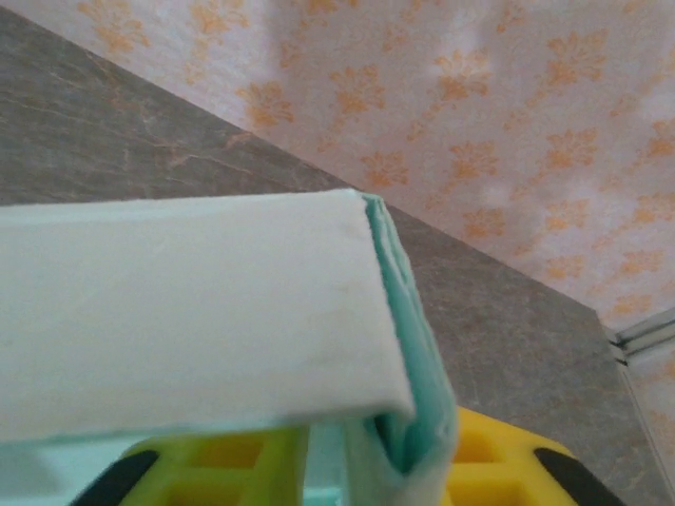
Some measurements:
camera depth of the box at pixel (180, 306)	0.064 m
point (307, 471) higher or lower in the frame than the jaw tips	Lower
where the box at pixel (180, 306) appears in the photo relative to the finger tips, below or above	Above
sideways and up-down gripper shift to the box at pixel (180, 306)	Left by 0.025 m; up by 0.037 m
